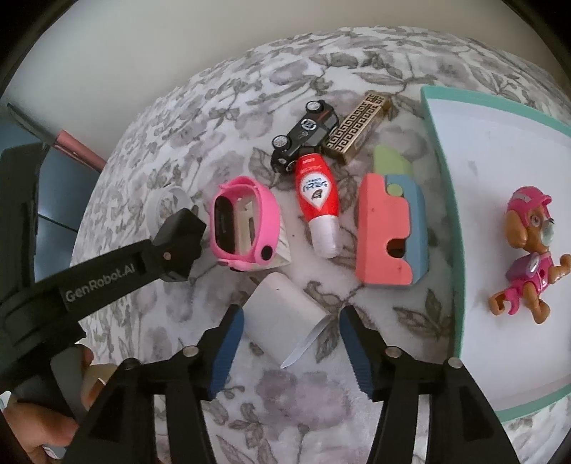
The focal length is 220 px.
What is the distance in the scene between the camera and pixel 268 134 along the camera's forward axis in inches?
7.85

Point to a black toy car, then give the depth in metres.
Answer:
(303,134), 0.146 metres

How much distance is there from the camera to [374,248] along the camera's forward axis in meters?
0.113

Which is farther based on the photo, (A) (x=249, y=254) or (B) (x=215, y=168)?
(B) (x=215, y=168)

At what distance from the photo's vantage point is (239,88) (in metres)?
0.261

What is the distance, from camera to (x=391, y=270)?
106 millimetres

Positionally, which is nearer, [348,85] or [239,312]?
[239,312]

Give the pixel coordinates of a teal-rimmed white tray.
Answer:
(483, 202)

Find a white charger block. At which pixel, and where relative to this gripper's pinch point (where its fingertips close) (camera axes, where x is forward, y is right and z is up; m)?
[282,318], offset (-0.017, -0.005, 0.002)

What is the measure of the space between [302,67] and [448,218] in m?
0.251

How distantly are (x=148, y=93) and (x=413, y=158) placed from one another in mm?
831

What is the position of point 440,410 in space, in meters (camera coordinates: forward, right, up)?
(0.044, 0.049, -0.052)

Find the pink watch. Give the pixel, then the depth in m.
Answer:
[246, 221], 0.145 m

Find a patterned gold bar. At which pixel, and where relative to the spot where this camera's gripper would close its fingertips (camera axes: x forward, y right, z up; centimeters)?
[357, 129], offset (1.6, 5.1, 13.1)

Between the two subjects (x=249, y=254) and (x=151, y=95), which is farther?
(x=151, y=95)

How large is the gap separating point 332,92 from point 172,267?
0.732ft

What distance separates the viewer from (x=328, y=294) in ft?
0.446

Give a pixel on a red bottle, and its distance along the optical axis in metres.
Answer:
[318,189], 0.138 metres

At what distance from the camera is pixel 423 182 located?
0.129 m

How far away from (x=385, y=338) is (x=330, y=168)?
0.418 ft

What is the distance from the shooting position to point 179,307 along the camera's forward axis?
0.597ft

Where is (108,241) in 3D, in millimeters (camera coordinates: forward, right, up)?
(303, -334, 18)

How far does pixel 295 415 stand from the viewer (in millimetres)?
118
